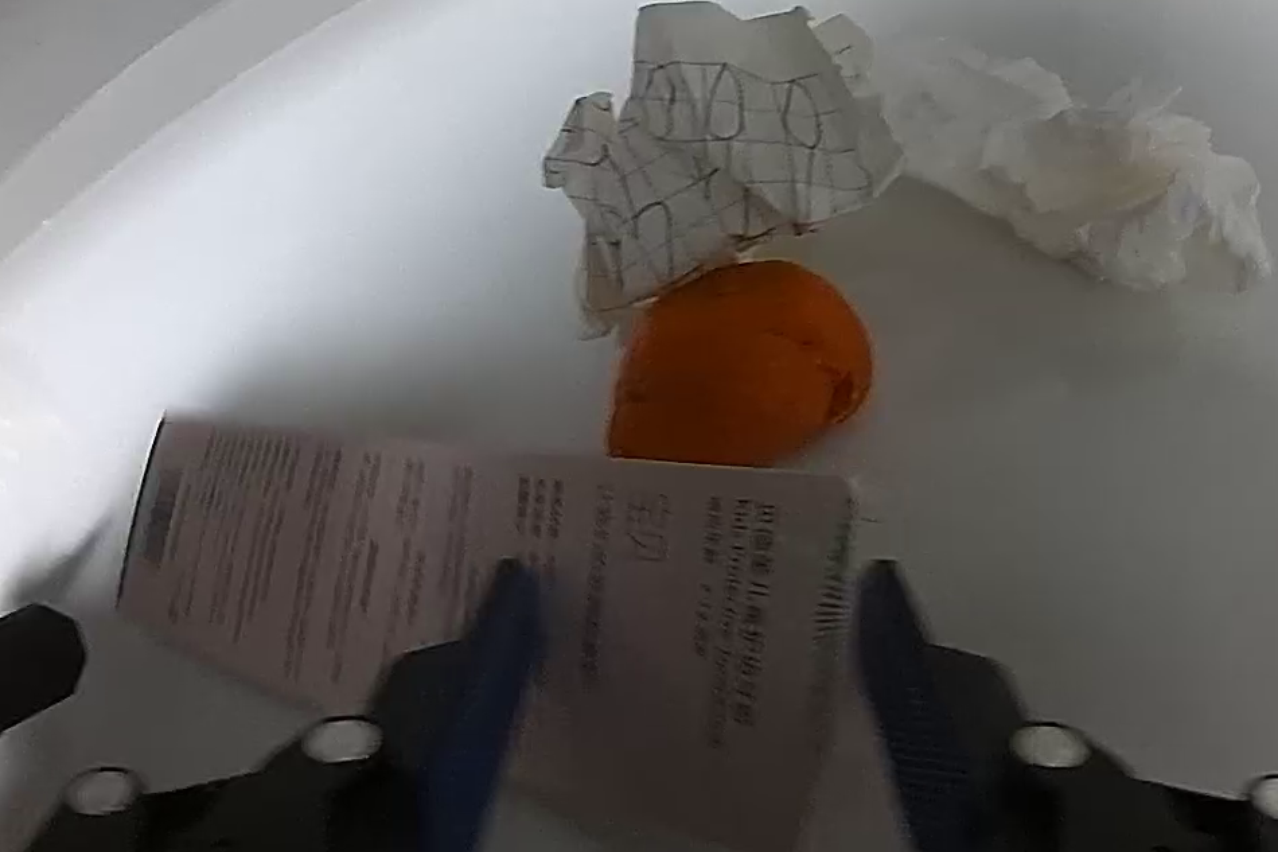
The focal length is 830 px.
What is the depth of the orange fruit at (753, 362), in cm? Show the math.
True span ≈ 4.3 cm
Opposite edges: (622, 354), (873, 371)
Apparent span = √((873 - 622)² + (371 - 354)²) = 252 px
Depth = focal length × true span / apparent span = 830 × 4.3 / 252 = 14.2 cm
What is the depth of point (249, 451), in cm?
16.7
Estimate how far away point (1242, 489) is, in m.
0.12
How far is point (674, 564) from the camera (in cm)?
11.1
